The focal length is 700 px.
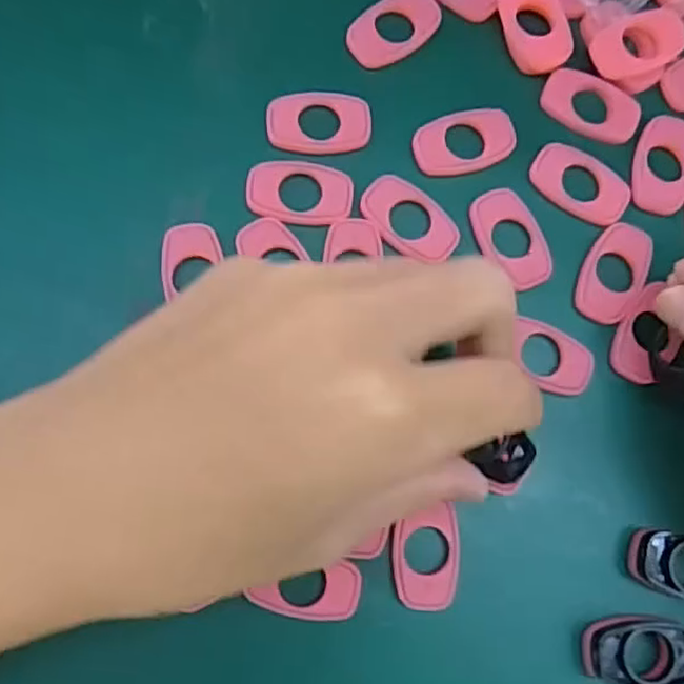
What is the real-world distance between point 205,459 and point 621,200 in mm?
160

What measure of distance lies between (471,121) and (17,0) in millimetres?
555

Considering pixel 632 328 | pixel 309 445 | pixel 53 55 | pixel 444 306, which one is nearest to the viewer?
pixel 309 445

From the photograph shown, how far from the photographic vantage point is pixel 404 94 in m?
0.23

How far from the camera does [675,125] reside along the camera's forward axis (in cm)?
23.0

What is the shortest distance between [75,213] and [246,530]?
0.62 metres

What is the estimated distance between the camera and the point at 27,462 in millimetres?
141

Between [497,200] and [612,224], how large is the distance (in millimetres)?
38

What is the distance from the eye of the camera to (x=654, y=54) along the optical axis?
0.761 feet

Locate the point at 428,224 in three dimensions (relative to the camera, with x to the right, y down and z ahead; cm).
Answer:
(2.7, -3.6, 21.8)

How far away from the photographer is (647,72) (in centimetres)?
23.2

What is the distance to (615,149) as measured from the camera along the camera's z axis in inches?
9.00

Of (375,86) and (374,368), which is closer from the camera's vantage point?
(374,368)

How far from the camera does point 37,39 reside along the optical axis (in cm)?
63.4

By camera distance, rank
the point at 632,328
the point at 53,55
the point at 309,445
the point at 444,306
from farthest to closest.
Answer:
1. the point at 53,55
2. the point at 632,328
3. the point at 444,306
4. the point at 309,445

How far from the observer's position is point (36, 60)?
24.95 inches

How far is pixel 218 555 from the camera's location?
0.436ft

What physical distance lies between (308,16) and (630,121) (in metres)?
0.11

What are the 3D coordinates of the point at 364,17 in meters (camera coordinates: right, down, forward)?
(0.007, -0.104, 0.226)

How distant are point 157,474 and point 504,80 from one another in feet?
0.56

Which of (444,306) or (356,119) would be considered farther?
(356,119)

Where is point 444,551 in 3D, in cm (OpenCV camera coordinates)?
(2.9, 6.0, 20.1)

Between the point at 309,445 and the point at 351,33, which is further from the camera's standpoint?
the point at 351,33
